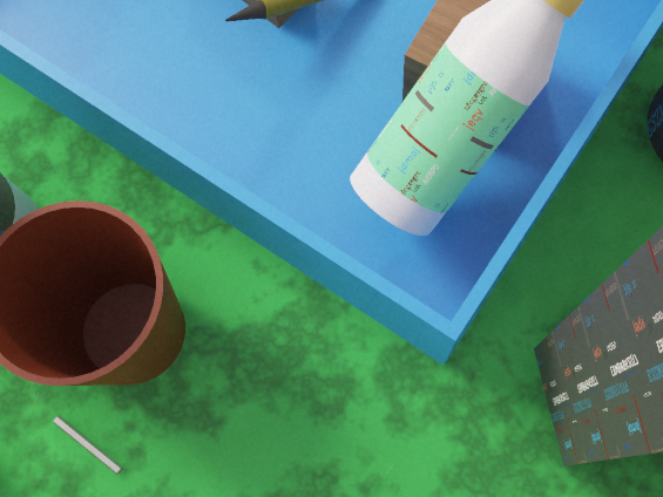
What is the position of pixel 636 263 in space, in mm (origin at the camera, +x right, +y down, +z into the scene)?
(94, 5, 262)

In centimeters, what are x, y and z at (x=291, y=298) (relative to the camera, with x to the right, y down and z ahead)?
(-2.1, 2.6, 45.6)

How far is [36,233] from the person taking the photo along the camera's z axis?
0.384m

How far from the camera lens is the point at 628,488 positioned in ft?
1.379

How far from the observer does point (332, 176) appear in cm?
47.0

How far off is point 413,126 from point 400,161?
1.7 cm

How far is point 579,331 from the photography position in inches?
13.59

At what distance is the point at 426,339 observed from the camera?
40.8 centimetres

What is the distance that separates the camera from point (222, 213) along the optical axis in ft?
1.489

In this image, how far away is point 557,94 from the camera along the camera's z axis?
0.476 metres

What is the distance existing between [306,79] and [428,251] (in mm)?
121

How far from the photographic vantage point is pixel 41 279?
0.407 meters

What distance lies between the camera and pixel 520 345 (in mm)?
442

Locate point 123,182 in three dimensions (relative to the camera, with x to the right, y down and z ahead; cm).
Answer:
(-11.4, -3.6, 47.9)
